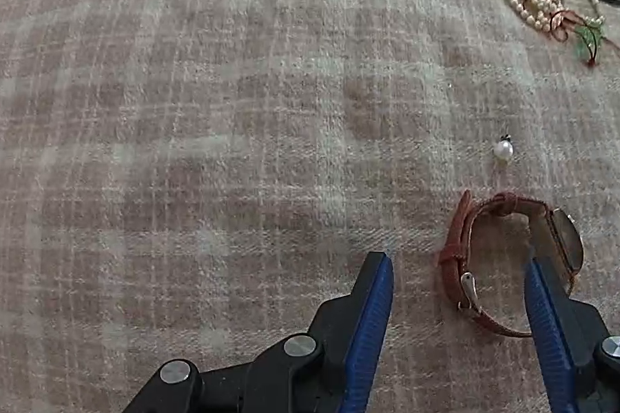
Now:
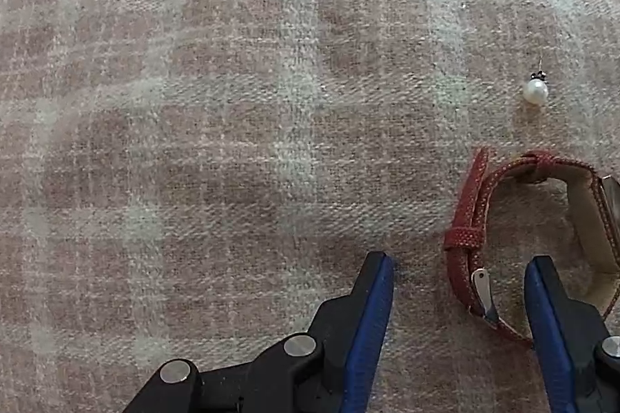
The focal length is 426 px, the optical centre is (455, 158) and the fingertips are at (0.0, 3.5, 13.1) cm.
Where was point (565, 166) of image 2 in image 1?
[526, 202]
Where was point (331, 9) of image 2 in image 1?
[352, 89]
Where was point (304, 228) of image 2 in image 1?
[337, 246]
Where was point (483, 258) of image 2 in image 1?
[467, 271]
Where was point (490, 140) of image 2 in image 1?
[470, 186]
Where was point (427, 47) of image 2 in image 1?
[423, 118]
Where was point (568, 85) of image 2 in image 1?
[529, 144]
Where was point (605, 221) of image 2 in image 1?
[557, 245]
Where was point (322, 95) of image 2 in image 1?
[348, 153]
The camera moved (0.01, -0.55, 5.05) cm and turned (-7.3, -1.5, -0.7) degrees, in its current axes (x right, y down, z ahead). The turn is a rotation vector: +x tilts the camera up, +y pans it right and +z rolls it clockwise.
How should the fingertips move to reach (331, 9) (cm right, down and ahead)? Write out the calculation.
In image 1: (352, 89)
Lens distortion: too large to triangulate
Estimated depth ≈ 12.9 cm
Right of the camera ≈ -4.1 cm
Down from the camera ≈ -4.9 cm
Offset = (right, down, depth) - fingertips = (-4.1, -4.9, 12.9) - (0.0, 3.5, 13.1) = (-4.1, -8.4, -0.2) cm
Between the fingers? no
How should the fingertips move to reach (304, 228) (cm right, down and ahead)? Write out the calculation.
In image 1: (337, 246)
Lens distortion: small
With the camera's turn undone = (337, 246) rotated by (7.3, 1.5, 0.7) degrees = (350, 189)
Shift in x = 350 - 304 = 46 px
Pixels from centre = 350 - 455 = -105 px
Depth = (focal length × move right - pixels from centre × move ahead) / shift = (426 × 0.01 - (-105) × 5.05) / 46 = (4.26 - (-530.25)) / 46 = 534.51 / 46 = 11.6 cm
Right of the camera ≈ -4.3 cm
Down from the camera ≈ 2.0 cm
Offset = (right, down, depth) - fingertips = (-4.3, 2.0, 11.6) - (0.0, 3.5, 13.1) = (-4.3, -1.5, -1.5) cm
Between the fingers? maybe
